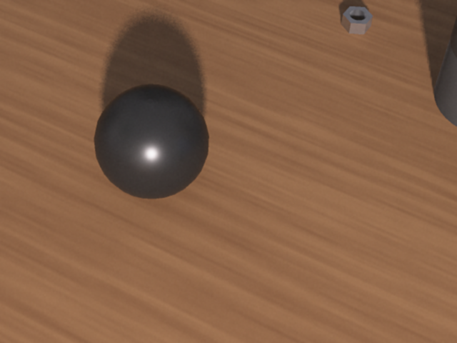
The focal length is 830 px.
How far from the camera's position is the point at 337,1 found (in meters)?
0.533

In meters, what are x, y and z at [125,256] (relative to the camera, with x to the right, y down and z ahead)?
(-0.050, 0.041, 0.402)

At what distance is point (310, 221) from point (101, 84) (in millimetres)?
148

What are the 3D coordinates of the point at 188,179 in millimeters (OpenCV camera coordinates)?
(-19, 4, 401)

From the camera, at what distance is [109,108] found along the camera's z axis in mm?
398

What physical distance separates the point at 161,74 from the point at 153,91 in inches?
3.55

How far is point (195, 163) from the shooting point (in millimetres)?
399

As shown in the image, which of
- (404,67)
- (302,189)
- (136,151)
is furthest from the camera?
(404,67)

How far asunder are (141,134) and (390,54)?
19.0 centimetres

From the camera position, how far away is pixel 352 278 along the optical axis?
39.9cm

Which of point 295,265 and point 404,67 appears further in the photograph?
point 404,67

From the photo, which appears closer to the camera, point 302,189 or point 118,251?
point 118,251

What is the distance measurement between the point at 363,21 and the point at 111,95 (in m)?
0.161

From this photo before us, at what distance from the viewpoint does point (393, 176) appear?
441 mm

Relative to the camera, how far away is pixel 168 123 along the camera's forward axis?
387 millimetres

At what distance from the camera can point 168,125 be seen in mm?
387

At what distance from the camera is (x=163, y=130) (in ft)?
1.264
